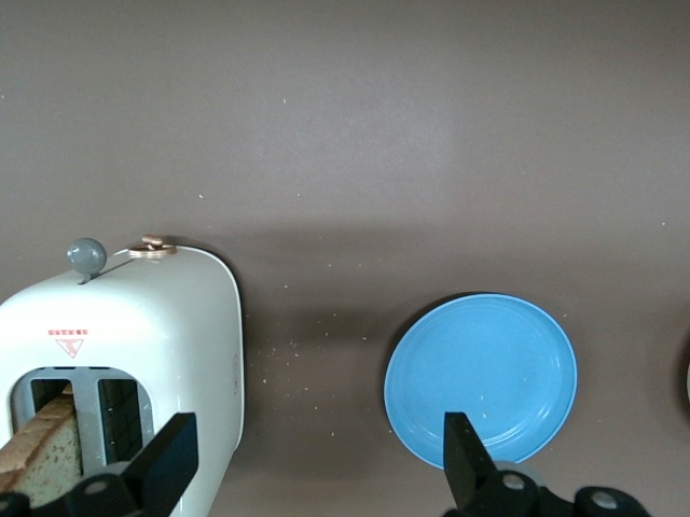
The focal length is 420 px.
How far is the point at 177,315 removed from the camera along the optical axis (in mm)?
280

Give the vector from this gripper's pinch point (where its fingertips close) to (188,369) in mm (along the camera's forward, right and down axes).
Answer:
(117, -98, 10)

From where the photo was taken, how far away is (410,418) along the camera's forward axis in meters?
0.440

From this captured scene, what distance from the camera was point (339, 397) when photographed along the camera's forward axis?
1.464 ft

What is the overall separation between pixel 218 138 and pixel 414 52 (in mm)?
199

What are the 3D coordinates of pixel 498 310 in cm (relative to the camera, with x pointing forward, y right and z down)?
(42.4, 15.3, 4.9)

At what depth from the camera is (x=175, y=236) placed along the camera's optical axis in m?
0.408

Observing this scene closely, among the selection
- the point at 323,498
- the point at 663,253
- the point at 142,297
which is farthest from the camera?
the point at 323,498

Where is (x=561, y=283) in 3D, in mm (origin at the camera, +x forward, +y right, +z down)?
(431, 220, 22)

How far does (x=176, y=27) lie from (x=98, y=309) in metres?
0.268

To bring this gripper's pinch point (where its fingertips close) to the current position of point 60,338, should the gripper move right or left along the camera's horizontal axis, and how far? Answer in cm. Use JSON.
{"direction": "left", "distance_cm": 16.6}

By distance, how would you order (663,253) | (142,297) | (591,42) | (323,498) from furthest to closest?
(323,498), (663,253), (591,42), (142,297)

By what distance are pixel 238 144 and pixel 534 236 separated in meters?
0.304

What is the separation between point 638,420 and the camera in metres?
0.464

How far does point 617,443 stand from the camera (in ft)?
1.536

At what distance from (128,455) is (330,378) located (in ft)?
0.655

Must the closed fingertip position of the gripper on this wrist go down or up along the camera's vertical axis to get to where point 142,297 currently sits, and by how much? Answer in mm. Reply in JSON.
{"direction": "up", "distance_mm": 40}

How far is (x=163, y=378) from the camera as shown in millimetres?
267

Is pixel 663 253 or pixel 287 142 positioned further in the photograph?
pixel 663 253

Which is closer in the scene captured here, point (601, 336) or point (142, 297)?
point (142, 297)

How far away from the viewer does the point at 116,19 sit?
370 millimetres

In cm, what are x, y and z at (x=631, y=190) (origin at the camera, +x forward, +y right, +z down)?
(41.5, 28.3, -7.3)

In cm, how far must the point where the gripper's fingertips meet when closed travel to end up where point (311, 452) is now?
32.9

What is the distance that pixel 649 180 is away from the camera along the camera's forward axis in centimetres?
41.3

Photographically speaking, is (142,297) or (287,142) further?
(287,142)

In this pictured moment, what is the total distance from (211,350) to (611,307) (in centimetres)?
40.1

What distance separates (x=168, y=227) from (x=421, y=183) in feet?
0.819
